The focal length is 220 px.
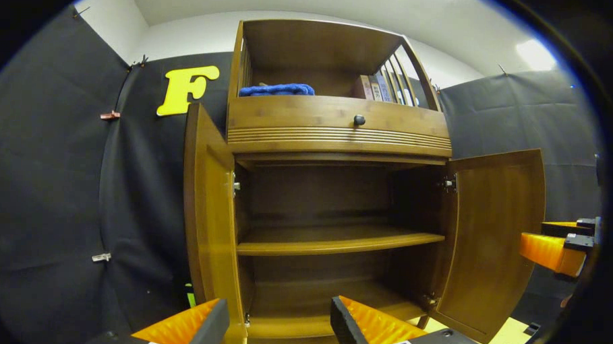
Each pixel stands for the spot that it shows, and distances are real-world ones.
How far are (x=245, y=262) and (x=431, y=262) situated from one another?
550mm

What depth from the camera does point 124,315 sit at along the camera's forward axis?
0.504 metres

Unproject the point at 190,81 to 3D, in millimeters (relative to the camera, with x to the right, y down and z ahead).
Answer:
(-549, -539, 881)

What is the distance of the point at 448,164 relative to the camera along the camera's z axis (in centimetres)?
48.9

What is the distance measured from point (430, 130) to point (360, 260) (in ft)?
2.039

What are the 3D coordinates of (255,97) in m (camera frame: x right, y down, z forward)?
(-0.113, -0.202, 0.468)

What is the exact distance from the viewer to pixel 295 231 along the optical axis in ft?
2.076

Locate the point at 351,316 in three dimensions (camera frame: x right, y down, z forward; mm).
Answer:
(31, 97, 101)

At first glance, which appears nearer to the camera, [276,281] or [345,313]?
[345,313]

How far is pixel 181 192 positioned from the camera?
2.585 ft

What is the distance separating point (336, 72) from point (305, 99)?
59.7cm

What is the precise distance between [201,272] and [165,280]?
904mm

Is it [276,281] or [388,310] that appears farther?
[276,281]

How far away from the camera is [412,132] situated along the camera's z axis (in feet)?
1.612

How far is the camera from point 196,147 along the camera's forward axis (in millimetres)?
159

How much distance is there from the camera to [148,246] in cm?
70.1

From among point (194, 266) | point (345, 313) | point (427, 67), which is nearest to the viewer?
point (345, 313)

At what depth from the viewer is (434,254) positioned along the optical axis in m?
0.507

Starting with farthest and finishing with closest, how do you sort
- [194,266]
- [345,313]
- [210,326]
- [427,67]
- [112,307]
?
[427,67] > [112,307] > [194,266] > [345,313] > [210,326]

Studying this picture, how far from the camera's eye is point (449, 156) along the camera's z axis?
19.14 inches

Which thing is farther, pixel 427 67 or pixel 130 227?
pixel 427 67

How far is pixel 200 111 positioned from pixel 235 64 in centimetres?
45.4

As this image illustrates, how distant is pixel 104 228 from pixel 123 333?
24.14 inches
